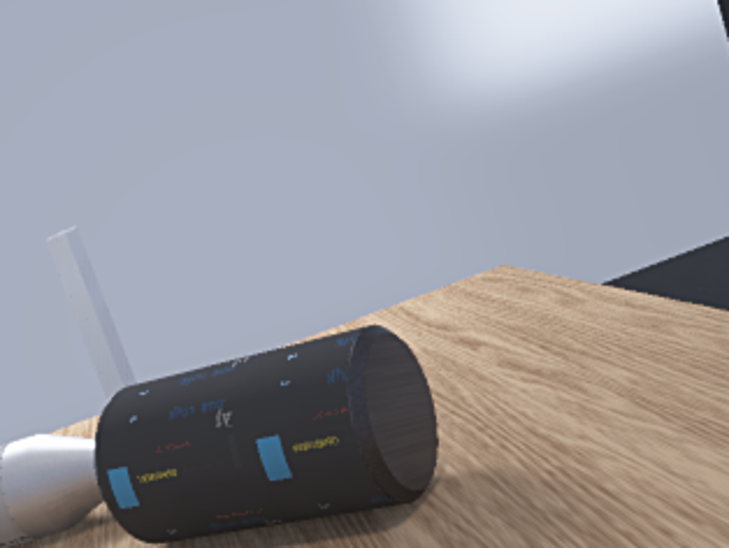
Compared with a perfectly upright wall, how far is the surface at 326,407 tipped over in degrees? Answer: 27
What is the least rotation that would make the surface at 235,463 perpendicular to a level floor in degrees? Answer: 5
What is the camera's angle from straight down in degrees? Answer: 82
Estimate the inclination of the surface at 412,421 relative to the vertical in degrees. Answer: 0
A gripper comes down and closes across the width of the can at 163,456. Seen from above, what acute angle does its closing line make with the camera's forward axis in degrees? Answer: 22
